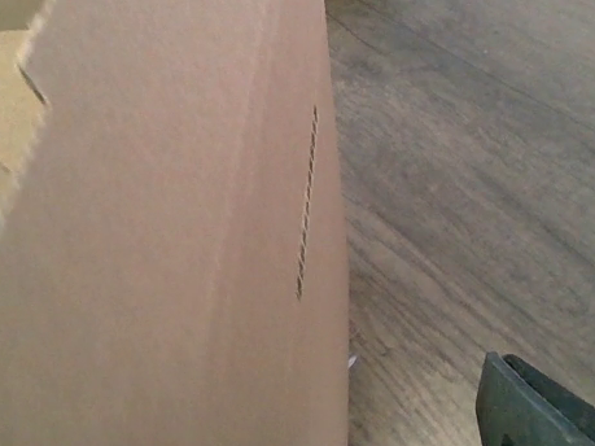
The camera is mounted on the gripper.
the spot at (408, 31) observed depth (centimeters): 40.1
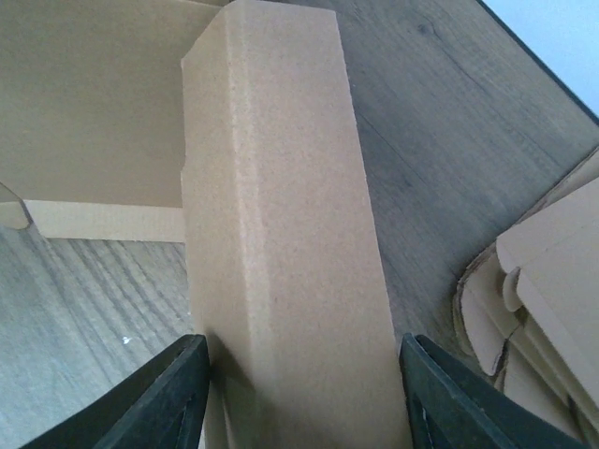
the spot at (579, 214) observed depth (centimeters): 32.4
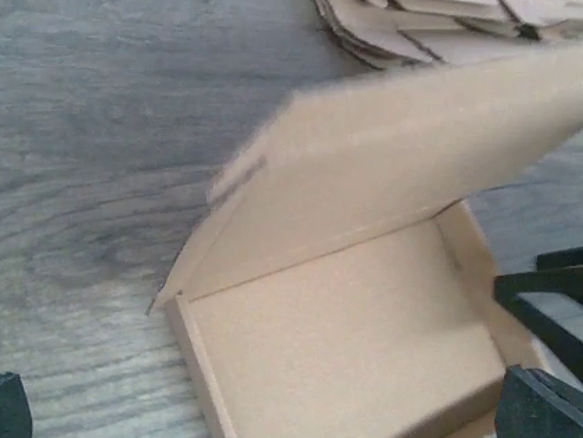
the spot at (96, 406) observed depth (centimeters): 26.4
